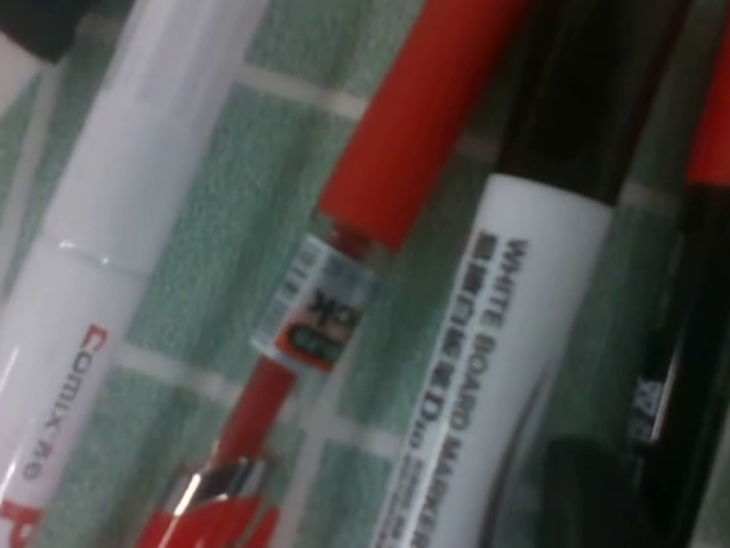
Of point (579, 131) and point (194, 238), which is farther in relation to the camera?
point (194, 238)

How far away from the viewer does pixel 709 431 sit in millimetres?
119

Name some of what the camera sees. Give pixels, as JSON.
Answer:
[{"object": "slim red pen", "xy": [289, 375]}, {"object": "black-capped white marker", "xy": [497, 410]}]

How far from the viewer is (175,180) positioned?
0.415 ft

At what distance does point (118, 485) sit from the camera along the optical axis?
0.141 metres

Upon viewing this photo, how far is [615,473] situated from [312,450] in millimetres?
47

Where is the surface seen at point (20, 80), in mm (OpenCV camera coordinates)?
(-45, -25, 128)

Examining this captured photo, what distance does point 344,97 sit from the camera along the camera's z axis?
0.444ft

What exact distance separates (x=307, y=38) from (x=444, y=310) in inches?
1.62

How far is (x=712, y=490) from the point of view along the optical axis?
0.436ft

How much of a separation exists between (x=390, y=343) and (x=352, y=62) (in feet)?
0.127

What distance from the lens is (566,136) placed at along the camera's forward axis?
4.65 inches

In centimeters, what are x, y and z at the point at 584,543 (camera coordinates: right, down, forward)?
(2.0, 2.4, 8.9)

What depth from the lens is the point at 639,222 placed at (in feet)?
0.429

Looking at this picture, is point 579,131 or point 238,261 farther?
point 238,261

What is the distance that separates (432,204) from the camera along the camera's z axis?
133mm

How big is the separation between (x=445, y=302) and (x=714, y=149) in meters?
0.038
